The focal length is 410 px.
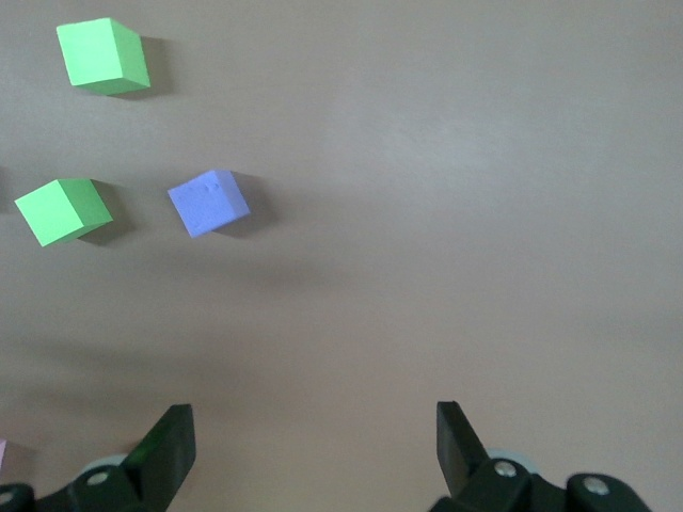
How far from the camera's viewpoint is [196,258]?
54.5cm

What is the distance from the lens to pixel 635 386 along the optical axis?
551 millimetres

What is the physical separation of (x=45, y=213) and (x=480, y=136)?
52.1cm

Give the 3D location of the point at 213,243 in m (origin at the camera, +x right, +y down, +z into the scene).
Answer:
(-0.170, -0.018, 0.539)

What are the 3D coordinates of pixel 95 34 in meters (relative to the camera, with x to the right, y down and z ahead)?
(-0.271, -0.243, 0.446)

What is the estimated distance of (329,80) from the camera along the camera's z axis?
1.600 feet

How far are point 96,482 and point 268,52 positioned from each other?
48.7cm

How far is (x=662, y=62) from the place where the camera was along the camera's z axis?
1.525 ft

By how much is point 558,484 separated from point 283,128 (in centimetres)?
61.4

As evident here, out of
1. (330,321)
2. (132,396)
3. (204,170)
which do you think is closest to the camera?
(204,170)

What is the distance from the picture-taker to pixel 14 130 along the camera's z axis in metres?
0.522

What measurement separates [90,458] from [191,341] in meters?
0.263

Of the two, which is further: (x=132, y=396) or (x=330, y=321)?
(x=132, y=396)

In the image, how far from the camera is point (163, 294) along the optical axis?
1.833 ft

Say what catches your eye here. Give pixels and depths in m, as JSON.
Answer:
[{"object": "purple block", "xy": [208, 202], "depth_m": 0.464}]

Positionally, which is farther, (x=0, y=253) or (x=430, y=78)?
(x=0, y=253)

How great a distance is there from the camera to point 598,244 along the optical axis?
512mm

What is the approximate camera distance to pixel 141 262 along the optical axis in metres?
0.551
